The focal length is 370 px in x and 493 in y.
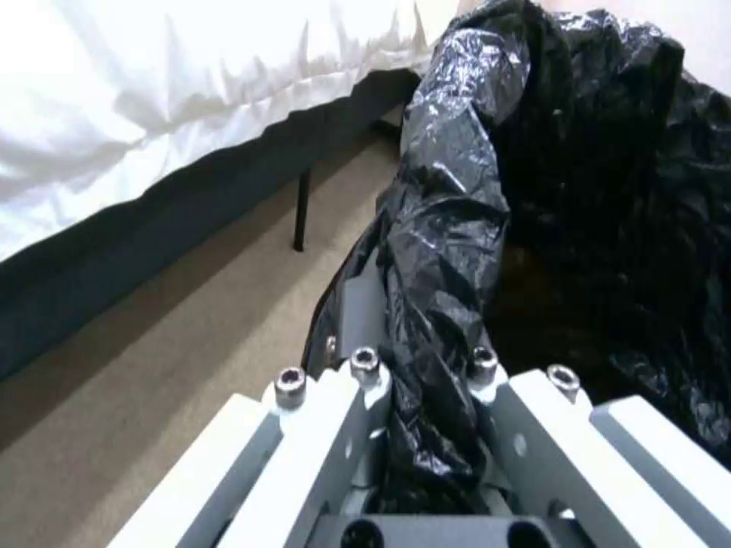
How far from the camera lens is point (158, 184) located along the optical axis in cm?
42.4

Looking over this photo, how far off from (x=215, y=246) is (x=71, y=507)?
0.498 m

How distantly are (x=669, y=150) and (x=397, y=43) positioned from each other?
2.938 feet

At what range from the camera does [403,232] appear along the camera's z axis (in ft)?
0.353

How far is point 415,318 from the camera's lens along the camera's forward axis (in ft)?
0.311

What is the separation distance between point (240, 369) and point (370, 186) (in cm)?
79.9

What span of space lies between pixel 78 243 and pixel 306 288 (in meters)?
0.535

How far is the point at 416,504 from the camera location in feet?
0.291

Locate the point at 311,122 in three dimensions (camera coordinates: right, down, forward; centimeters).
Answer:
(-10.8, -23.1, 76.0)

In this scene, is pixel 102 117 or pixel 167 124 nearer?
pixel 102 117

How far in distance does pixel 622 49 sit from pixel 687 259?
0.094m

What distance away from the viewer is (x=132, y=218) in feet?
1.328

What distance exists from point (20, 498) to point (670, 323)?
66.8cm

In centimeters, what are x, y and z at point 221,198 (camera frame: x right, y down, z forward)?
(-21.2, -8.3, 55.1)

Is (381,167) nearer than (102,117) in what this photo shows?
No

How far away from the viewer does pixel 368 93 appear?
1.036 m

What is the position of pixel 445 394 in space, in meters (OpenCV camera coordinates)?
(0.019, 0.022, 0.088)

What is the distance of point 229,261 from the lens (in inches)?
33.95

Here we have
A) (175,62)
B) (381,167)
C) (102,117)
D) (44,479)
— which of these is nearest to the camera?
(102,117)

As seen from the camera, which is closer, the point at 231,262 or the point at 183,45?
the point at 183,45

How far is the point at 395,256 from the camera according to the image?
0.105 metres

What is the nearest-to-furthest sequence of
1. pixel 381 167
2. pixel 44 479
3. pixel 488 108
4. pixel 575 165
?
pixel 488 108 < pixel 575 165 < pixel 44 479 < pixel 381 167

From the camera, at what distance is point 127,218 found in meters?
0.400
